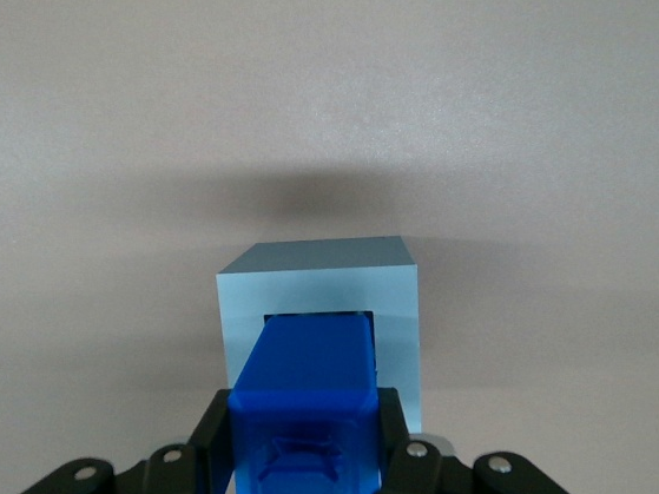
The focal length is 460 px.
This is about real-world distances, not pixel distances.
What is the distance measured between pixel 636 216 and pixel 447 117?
0.128 metres

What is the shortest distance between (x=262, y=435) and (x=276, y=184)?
0.166m

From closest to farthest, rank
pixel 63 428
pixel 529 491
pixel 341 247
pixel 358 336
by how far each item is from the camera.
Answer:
1. pixel 529 491
2. pixel 358 336
3. pixel 341 247
4. pixel 63 428

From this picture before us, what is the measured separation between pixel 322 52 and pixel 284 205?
9.2 cm

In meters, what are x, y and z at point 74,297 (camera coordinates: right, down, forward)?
(-0.166, 0.033, 0.298)

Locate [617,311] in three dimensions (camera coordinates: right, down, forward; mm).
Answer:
(179, 40, 277)

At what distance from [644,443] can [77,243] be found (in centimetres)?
39.0

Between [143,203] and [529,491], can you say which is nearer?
[529,491]

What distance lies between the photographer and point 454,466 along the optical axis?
0.106 metres

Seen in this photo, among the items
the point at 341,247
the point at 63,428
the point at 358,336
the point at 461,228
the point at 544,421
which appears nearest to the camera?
the point at 358,336

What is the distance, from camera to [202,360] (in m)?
0.300

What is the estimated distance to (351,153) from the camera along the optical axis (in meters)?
0.269

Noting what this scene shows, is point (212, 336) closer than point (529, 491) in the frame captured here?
No

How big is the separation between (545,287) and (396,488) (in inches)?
8.80

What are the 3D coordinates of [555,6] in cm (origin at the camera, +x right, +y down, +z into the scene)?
(12.6, -13.4, 24.7)

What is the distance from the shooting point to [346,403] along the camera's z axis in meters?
0.140

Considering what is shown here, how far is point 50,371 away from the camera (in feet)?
1.014

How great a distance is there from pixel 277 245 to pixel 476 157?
0.129 m

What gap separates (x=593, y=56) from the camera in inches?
9.87

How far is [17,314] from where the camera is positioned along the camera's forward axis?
0.303m

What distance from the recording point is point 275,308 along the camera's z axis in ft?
0.681

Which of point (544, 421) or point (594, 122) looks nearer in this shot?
point (594, 122)

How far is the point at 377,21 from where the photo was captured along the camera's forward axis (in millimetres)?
255
